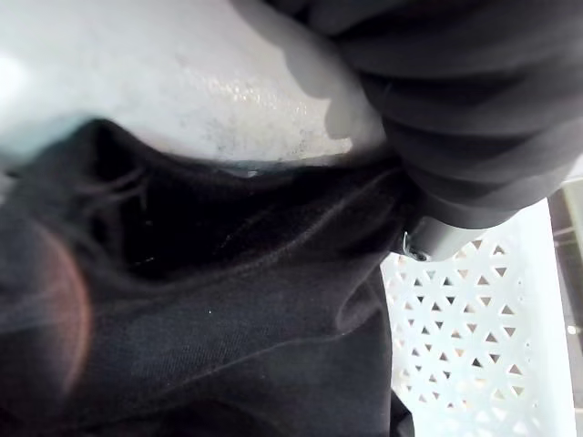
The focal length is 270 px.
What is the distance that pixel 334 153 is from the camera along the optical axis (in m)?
0.071

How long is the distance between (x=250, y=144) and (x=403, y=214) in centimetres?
5.3

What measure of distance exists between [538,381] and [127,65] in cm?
15.8

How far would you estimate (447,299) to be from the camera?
127 mm

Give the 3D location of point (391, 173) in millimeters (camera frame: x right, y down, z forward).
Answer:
(26, -16, 78)

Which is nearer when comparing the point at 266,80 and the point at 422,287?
the point at 266,80

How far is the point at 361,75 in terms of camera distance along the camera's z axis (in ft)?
0.201

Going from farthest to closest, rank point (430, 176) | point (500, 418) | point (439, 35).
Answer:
1. point (500, 418)
2. point (430, 176)
3. point (439, 35)

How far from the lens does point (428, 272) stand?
0.429 feet

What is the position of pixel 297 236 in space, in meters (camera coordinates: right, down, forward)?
(0.000, 0.002, 0.069)

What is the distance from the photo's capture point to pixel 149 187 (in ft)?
0.180

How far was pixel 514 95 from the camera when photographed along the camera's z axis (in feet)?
0.145

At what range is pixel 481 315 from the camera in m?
0.118

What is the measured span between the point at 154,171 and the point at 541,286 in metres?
0.131

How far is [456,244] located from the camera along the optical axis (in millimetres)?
86

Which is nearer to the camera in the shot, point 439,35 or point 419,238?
point 439,35

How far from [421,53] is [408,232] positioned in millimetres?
56

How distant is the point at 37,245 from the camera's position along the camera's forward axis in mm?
47

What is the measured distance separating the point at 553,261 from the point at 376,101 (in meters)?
0.093

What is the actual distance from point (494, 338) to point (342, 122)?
0.112m

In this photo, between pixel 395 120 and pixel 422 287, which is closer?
pixel 395 120

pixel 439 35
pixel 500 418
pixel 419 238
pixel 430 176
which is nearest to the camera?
pixel 439 35

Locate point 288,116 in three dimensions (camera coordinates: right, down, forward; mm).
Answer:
(-2, -25, 61)
